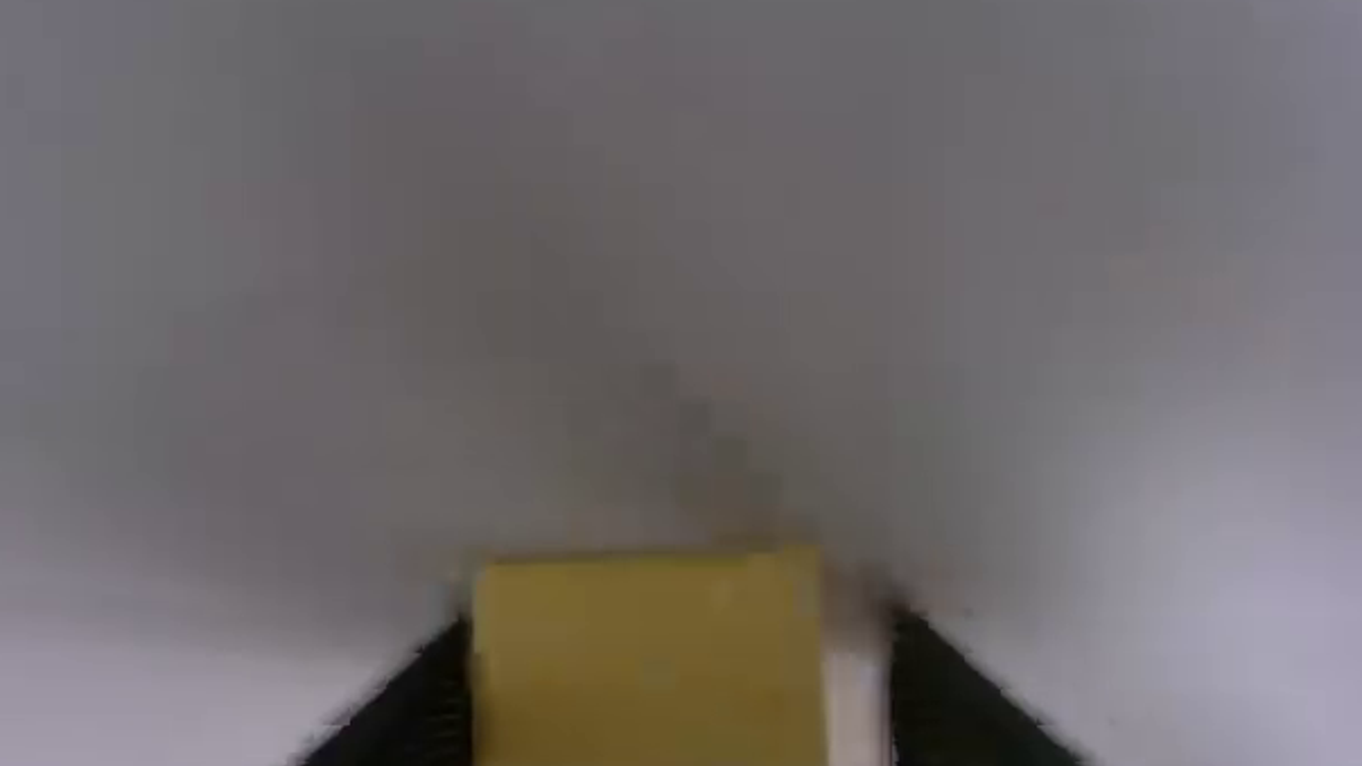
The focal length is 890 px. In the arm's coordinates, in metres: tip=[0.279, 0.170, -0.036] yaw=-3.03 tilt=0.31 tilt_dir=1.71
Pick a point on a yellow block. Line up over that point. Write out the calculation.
Yellow block: pixel (651, 681)
Where the gripper would land: (684, 662)
Error right in the image ≈ -0.003 m
Error up in the image ≈ 0.011 m (as if seen from straight overhead; perspective puts the point's pixel below the landing spot)
Image right, in the arm's axes = (cos(yaw), sin(yaw)) = (cos(-3.03), sin(-3.03)) = (-0.994, -0.111)
Image up, in the arm's axes = (-sin(yaw), cos(yaw)) = (0.111, -0.994)
Move = error right * image right + error up * image up = -0.003 * (-0.994, -0.111) + 0.011 * (0.111, -0.994) = (0.004, -0.011) m
Target = tip + move = (0.279, 0.170) + (0.004, -0.011) = (0.283, 0.159) m
Distance to move = sqrt(0.004^2 + (-0.011)^2) = 0.012 m
Lined up already (within 0.02 m)? 0.012 < 0.02, so yes
